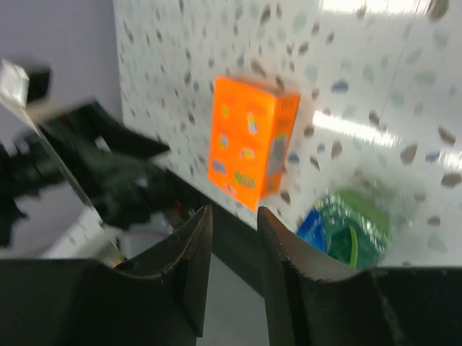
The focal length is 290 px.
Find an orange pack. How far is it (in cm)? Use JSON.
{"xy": [254, 114], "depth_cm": 32.5}
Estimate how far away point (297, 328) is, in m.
0.061
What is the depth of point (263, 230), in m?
0.111
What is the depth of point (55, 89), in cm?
62.2
